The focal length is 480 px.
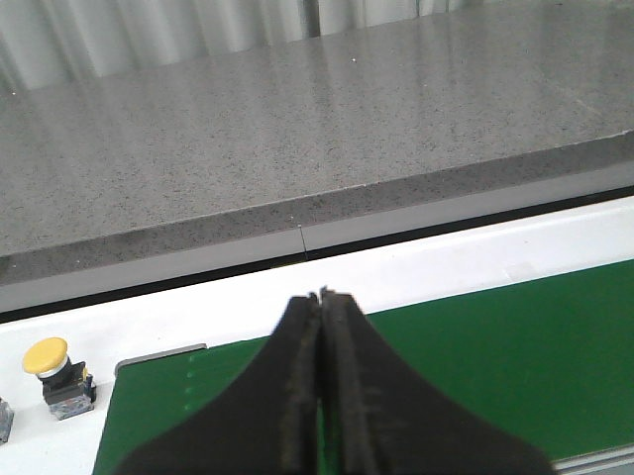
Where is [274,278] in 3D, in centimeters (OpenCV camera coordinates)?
(-5.2, 7.6, 58.5)

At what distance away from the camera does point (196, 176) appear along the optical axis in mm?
620

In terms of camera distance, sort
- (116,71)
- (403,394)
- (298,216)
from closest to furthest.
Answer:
(403,394), (298,216), (116,71)

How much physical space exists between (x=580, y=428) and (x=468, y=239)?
295 mm

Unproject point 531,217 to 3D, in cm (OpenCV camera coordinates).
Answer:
(26.6, 0.2, 60.7)

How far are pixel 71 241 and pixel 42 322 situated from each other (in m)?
0.12

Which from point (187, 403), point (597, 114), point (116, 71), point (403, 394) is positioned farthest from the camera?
point (116, 71)

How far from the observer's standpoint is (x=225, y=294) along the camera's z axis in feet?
1.89

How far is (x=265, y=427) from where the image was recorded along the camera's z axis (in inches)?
2.54

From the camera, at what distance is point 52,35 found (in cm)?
100.2

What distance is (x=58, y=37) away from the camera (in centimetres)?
100.6

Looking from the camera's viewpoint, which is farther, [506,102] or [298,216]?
[506,102]

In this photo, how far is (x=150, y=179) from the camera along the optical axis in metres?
0.63

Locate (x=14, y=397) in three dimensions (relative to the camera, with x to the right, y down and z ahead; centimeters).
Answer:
(-31.0, 18.6, 49.9)

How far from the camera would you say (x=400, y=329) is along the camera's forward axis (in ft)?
1.32

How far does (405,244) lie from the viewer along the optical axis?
1.964 feet

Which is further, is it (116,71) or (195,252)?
(116,71)

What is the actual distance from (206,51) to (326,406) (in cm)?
106.5

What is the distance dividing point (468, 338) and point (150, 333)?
0.34 metres

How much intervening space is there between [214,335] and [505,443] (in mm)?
492

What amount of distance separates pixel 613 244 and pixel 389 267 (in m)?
0.25

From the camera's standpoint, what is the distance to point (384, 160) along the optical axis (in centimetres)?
58.1
